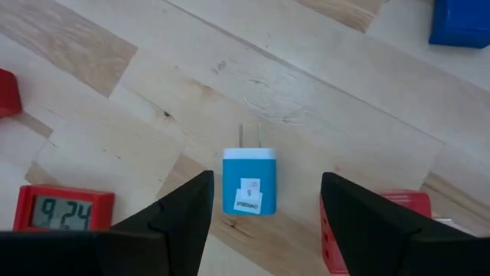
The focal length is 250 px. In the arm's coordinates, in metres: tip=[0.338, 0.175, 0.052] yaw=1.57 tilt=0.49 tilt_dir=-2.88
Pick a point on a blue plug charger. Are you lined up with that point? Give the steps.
Blue plug charger: pixel (249, 180)
Where the gripper would land: (272, 177)
Offset right in the picture ≈ -0.013 m
Offset up in the picture ≈ -0.002 m
Picture right, in the arm's axes = (cos(yaw), sin(yaw)) = (cos(1.57), sin(1.57)) = (0.001, 1.000)
Picture up, in the arm's axes = (-sin(yaw), cos(yaw)) = (-1.000, 0.001)
Move = offset right × picture right + offset up × picture up = -0.013 × (0.001, 1.000) + (-0.002) × (-1.000, 0.001) = (0.002, -0.013) m
New position = tip + move = (0.338, 0.175) + (0.002, -0.013) = (0.340, 0.162) m
Length of the move = √(0.002² + (-0.013)²) = 0.013 m
Lined up (within 0.02 m)? 0.013 < 0.02, so yes
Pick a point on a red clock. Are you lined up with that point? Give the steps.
Red clock: pixel (65, 208)
Where the gripper would land: (272, 177)
Offset right in the picture ≈ -0.147 m
Offset up in the picture ≈ -0.024 m
Picture right, in the arm's axes = (cos(yaw), sin(yaw)) = (cos(1.57), sin(1.57)) = (0.001, 1.000)
Picture up, in the arm's axes = (-sin(yaw), cos(yaw)) = (-1.000, 0.001)
Move = offset right × picture right + offset up × picture up = -0.147 × (0.001, 1.000) + (-0.024) × (-1.000, 0.001) = (0.024, -0.147) m
New position = tip + move = (0.338, 0.175) + (0.024, -0.147) = (0.362, 0.028) m
Length of the move = √(0.024² + (-0.147)²) = 0.149 m
Lined up (within 0.02 m)? 0.149 ≥ 0.02, so no
